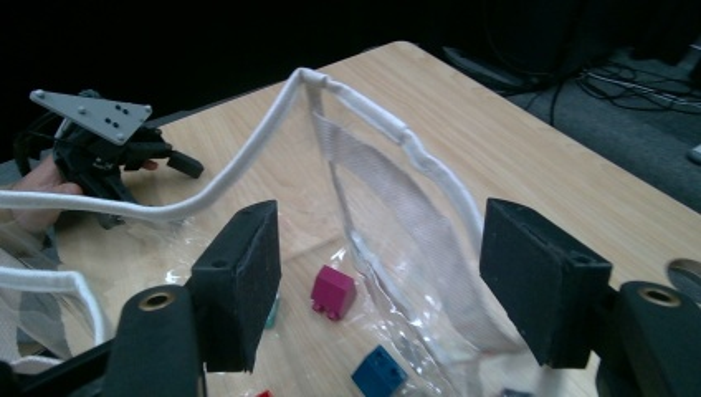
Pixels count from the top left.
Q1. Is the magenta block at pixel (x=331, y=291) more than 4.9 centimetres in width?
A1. no

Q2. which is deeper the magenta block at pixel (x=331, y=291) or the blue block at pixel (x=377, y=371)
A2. the magenta block

